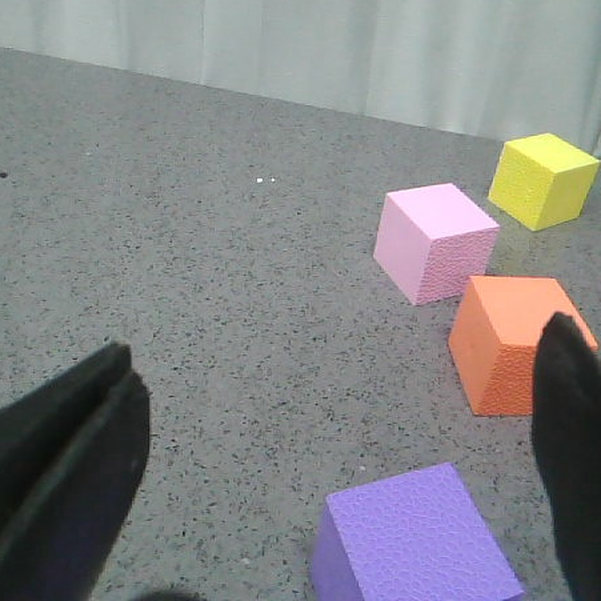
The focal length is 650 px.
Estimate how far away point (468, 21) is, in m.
0.656
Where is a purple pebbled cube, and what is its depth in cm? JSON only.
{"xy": [417, 543], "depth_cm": 25.5}
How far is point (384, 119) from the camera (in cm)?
72.2
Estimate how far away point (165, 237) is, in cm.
48.5
